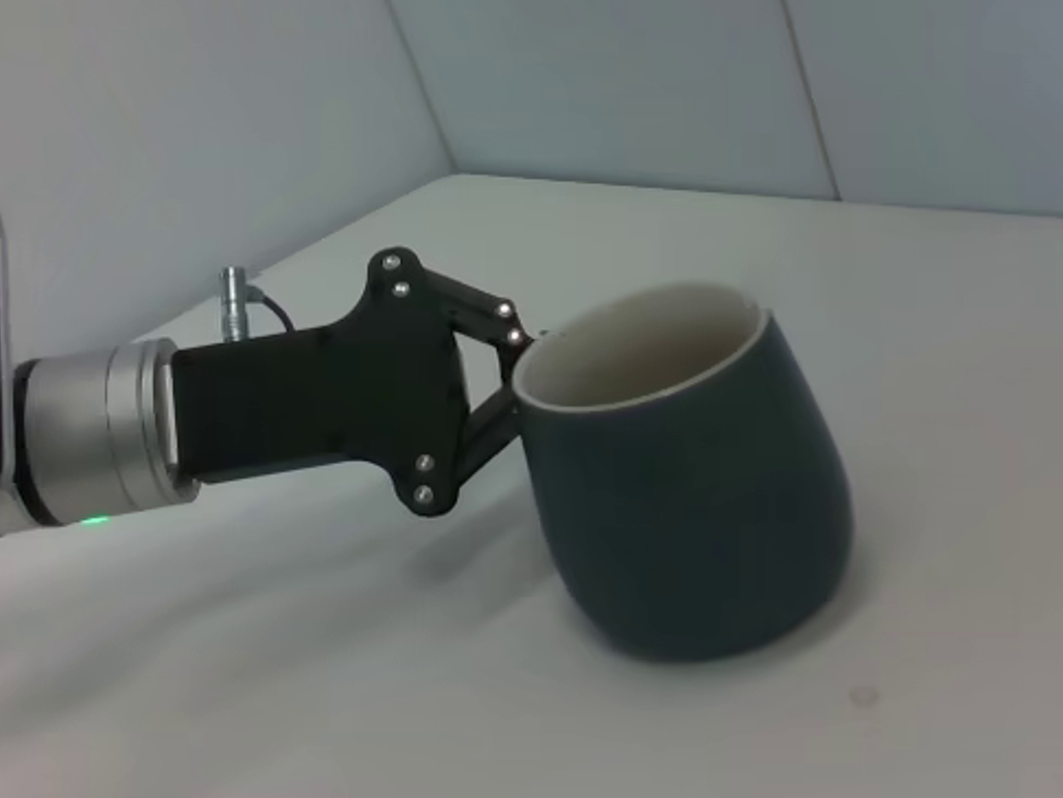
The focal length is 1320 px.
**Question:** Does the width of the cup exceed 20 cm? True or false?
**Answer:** false

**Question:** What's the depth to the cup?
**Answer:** Roughly 37.4 cm from the viewpoint.

